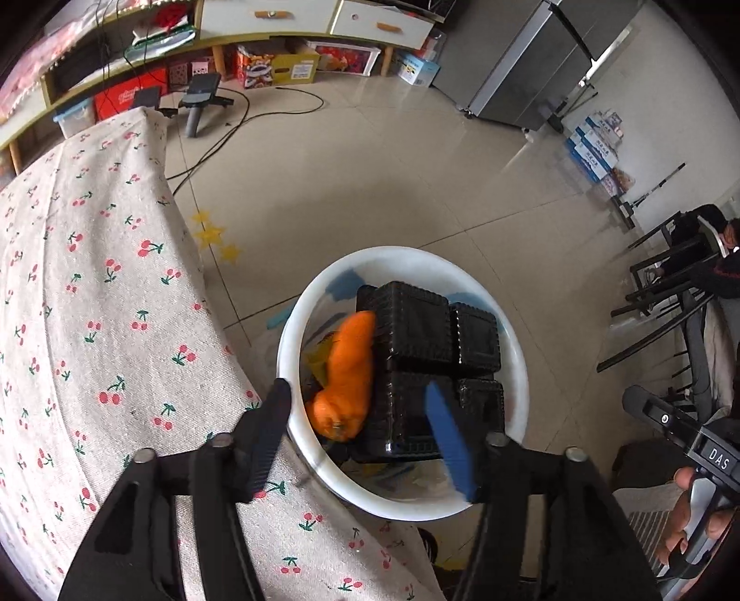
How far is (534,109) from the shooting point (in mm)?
1194

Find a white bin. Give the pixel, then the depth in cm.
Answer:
(402, 258), 20.8 cm

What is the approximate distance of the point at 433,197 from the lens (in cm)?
74.1

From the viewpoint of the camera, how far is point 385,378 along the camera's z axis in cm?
15.2

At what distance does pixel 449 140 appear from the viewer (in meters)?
0.942

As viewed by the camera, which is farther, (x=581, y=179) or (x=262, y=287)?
(x=581, y=179)

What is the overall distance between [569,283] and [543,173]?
2.638ft

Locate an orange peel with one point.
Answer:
[347, 370]

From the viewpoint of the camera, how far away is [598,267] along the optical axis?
1058mm

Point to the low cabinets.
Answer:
(277,14)

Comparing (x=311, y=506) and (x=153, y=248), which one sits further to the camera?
(x=153, y=248)

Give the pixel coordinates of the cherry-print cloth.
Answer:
(93,277)

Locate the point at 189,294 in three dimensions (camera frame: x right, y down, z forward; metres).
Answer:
(-0.095, -0.009, 0.136)

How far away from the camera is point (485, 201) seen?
83.7cm

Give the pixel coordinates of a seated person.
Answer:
[718,280]

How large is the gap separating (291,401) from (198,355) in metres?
0.063

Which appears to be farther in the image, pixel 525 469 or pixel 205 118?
pixel 205 118

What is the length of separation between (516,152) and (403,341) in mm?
1566

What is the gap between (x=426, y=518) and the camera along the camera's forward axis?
12.9 cm

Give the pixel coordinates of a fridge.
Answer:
[531,60]

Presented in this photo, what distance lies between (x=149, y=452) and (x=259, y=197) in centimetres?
60.0

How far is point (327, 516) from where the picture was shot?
115 millimetres

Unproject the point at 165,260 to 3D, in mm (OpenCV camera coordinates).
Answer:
(-116, -30, 137)
